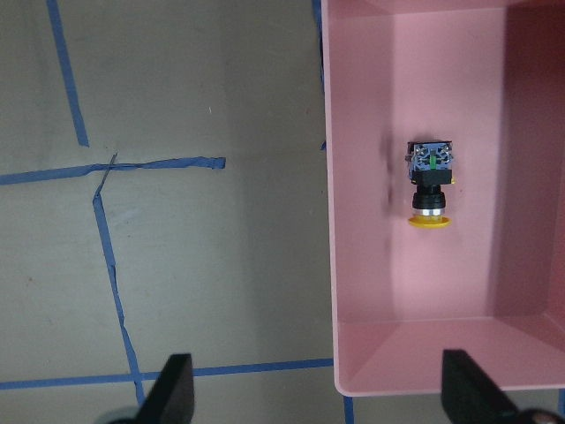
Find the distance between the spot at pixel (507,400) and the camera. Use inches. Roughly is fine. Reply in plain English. Roughly 4 in from the viewpoint.
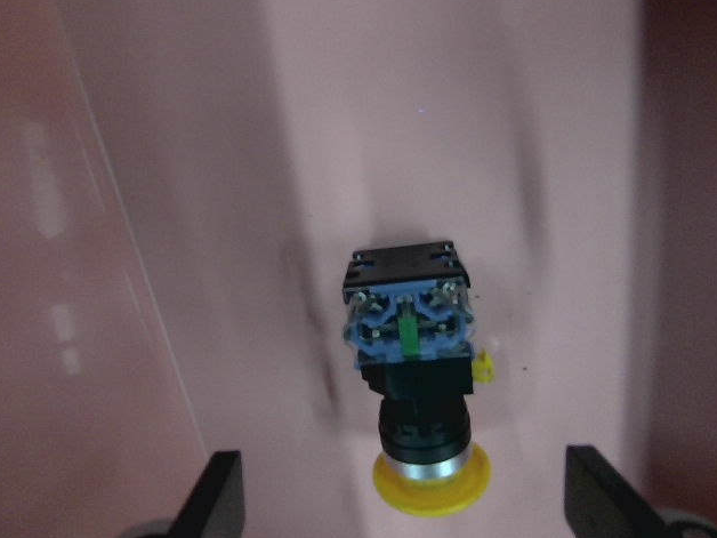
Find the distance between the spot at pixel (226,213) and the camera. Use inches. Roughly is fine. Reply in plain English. Roughly 7 in from the viewpoint.
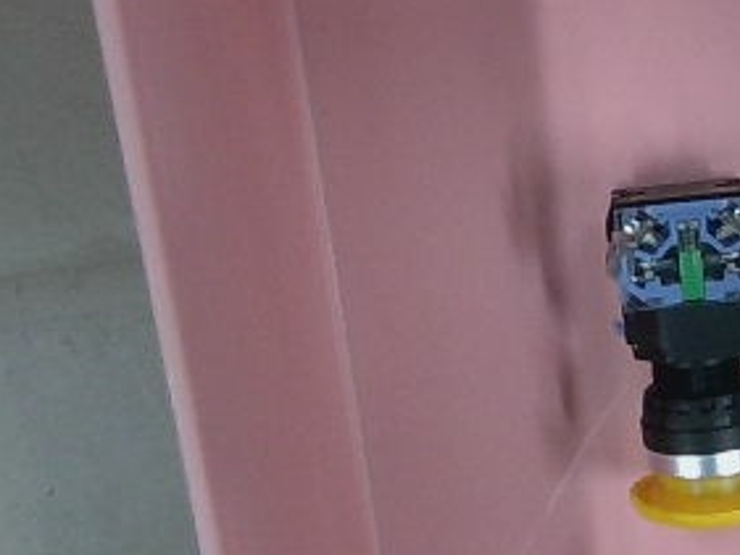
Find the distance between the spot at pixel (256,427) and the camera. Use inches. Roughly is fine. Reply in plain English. Roughly 10 in from the viewpoint.
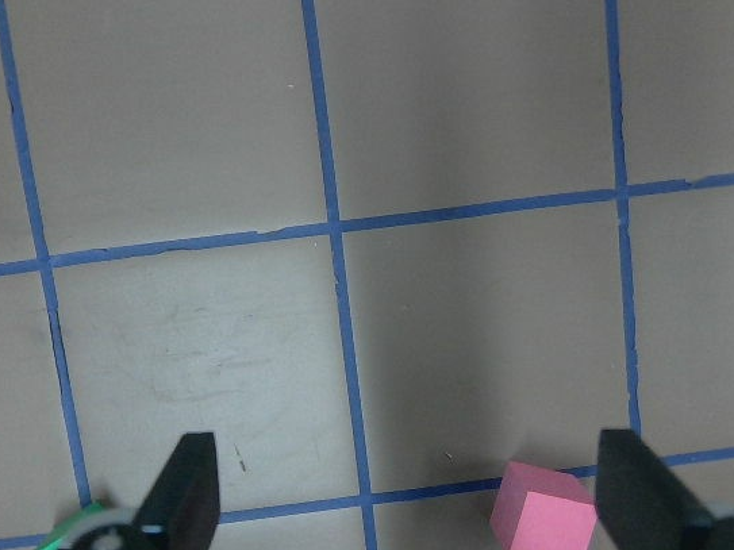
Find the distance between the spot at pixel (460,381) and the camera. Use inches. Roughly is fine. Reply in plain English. Roughly 21 in from the viewpoint.
